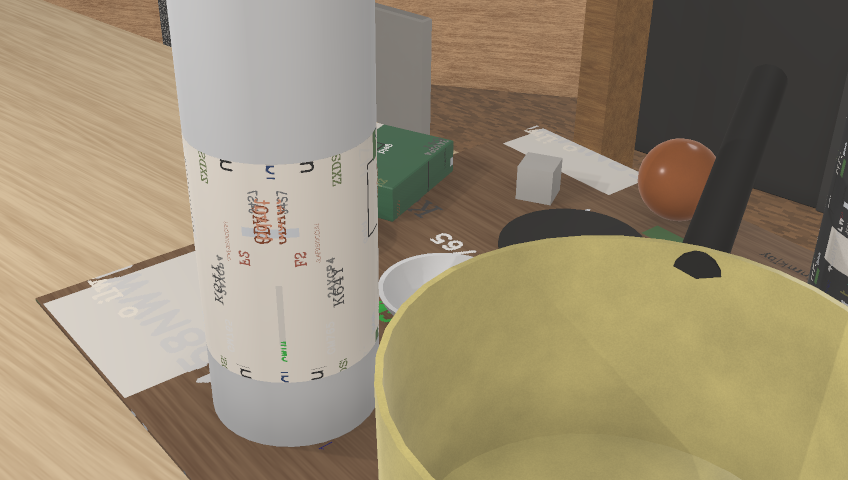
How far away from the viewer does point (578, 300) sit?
0.472m

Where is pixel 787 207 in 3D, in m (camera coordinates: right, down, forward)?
(0.977, -0.087, 2.741)

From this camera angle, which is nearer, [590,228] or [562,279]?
[562,279]

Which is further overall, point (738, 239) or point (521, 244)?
point (738, 239)

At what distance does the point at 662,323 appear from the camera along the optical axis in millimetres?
473

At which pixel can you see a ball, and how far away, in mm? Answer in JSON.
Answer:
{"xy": [675, 178], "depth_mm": 675}

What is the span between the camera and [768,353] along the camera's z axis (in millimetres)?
449

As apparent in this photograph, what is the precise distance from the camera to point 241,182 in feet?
1.421

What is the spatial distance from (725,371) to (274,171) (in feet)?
0.734

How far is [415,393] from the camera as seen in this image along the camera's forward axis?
0.434 metres

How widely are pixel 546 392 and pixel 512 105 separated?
2890 millimetres

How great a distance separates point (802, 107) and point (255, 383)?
2444 millimetres

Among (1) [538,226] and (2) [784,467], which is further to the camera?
(1) [538,226]

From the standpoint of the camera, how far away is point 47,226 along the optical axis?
0.697 m

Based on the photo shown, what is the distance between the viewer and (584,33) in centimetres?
210.7

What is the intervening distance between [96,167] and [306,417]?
1.206ft

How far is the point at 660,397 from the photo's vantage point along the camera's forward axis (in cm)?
49.2

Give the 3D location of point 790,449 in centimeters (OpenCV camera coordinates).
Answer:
(16.3, 9.3, 45.4)
